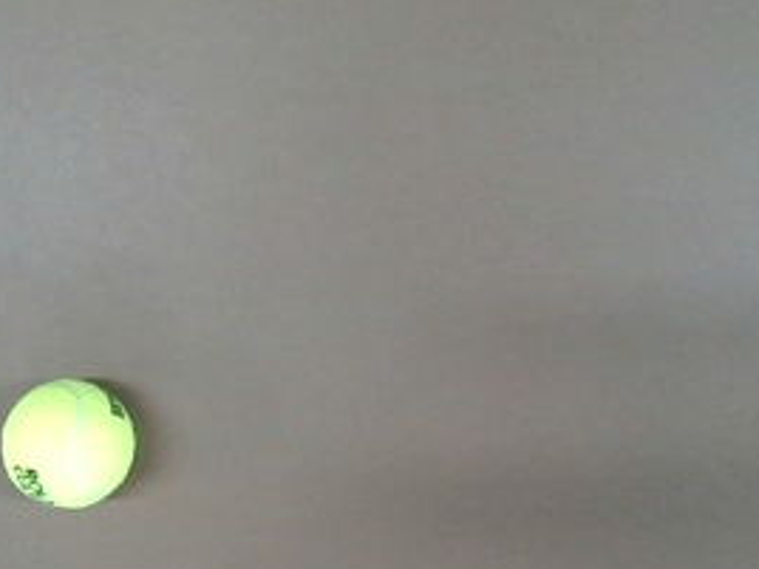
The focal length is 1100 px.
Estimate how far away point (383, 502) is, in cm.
62.4
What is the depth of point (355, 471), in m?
0.621
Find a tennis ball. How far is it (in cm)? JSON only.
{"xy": [66, 431], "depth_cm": 55.9}
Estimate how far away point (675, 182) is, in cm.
60.2
